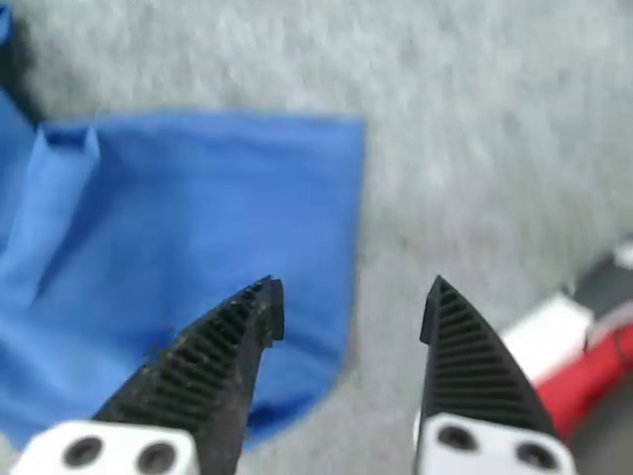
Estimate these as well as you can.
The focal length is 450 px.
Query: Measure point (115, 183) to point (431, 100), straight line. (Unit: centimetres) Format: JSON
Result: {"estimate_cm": 10.8}
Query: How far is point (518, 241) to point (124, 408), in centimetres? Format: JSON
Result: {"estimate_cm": 13.7}
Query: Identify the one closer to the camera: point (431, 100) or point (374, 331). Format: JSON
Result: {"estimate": "point (431, 100)"}
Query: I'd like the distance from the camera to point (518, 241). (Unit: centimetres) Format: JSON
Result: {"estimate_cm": 16.1}
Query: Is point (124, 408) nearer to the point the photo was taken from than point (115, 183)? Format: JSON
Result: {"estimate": true}
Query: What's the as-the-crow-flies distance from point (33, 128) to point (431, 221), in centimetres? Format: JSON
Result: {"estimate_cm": 13.8}
